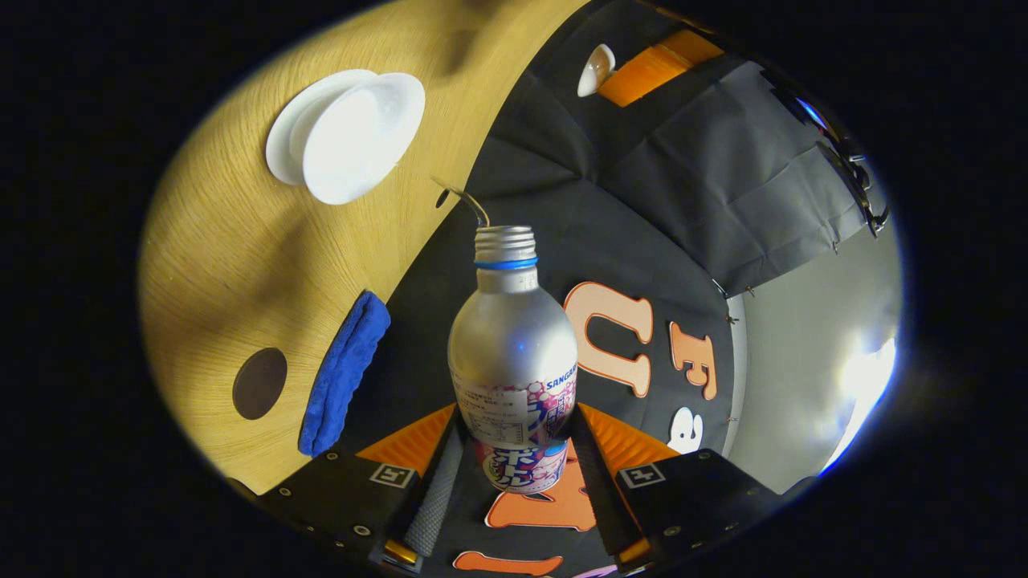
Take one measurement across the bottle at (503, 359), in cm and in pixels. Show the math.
Physical size ≈ 5.2 cm
Edge pixels: (448, 359), (577, 359)
Size in pixels = 577 − 448 = 129 px
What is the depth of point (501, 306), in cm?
9.6
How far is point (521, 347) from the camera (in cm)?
9.0
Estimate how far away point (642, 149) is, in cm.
60.2
